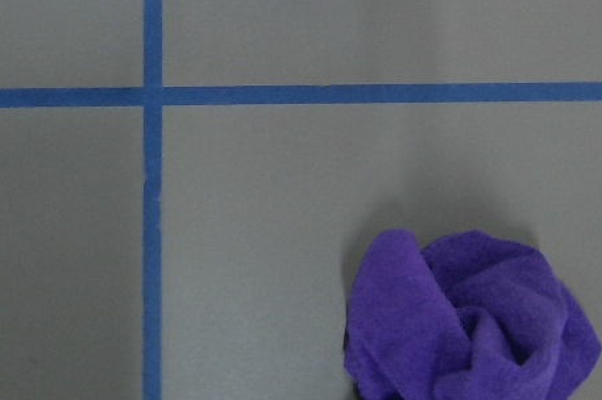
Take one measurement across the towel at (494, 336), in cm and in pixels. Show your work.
Real size ≈ 12.5 cm
Endpoints: (347, 336), (596, 336)
Size in the image = 596 - 347 = 249 px
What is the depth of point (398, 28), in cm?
32.3
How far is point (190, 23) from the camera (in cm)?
32.1
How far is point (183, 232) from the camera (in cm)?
32.1
